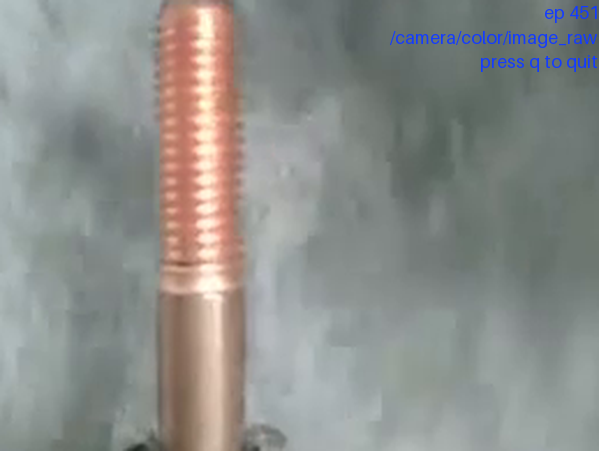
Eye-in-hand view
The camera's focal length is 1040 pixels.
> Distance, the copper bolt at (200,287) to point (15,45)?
6.2cm
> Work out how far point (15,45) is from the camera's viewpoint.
16.2cm
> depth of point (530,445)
16.6cm
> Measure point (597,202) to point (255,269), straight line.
5.2cm
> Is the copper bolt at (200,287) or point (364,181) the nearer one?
the copper bolt at (200,287)
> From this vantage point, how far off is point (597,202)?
15.7cm
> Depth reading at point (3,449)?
17.8cm
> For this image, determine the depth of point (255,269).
16.5cm
